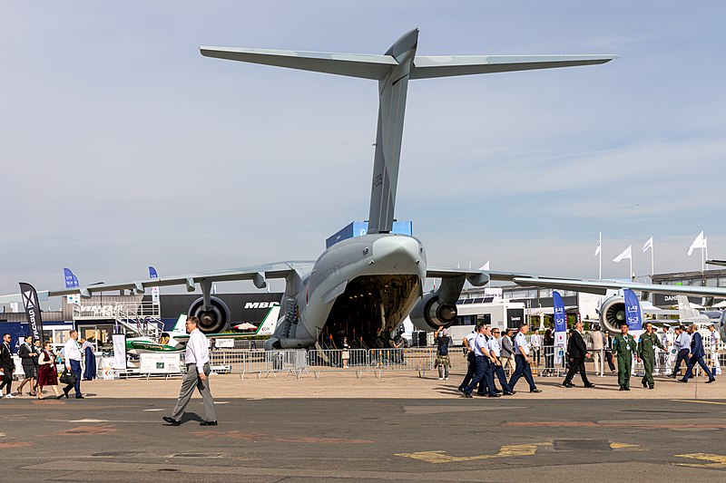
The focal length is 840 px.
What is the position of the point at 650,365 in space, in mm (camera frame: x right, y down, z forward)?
(7331, 3173, 21516)

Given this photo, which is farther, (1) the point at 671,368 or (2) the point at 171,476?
(1) the point at 671,368

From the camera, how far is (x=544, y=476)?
26.9ft

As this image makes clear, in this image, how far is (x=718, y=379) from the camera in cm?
2519

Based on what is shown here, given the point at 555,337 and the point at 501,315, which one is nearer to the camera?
the point at 555,337

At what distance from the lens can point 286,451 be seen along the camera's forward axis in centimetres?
1003

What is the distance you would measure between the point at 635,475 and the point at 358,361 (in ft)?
74.6

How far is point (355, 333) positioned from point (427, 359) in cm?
378

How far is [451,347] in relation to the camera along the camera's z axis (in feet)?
149

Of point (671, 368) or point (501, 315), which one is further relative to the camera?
point (501, 315)

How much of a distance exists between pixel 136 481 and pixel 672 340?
25.4 metres

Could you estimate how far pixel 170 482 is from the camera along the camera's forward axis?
7902 mm

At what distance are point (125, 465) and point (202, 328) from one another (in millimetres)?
27987

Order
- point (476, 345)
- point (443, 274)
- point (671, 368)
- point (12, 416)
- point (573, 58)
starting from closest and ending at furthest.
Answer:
point (12, 416) → point (476, 345) → point (573, 58) → point (671, 368) → point (443, 274)

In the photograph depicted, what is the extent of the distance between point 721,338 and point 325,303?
14260 mm

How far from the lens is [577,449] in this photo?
1009cm

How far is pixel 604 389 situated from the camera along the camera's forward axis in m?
21.5

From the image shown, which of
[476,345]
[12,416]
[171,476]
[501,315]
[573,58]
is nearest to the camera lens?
[171,476]

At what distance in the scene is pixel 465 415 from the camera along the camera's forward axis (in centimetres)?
1478

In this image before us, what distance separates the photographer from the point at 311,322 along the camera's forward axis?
1325 inches

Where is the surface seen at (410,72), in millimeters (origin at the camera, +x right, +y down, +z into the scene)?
(1496, -5300, 26469)

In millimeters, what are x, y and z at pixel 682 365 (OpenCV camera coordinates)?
(11016, 4281, 29031)

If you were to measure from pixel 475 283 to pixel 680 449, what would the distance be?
84.2ft
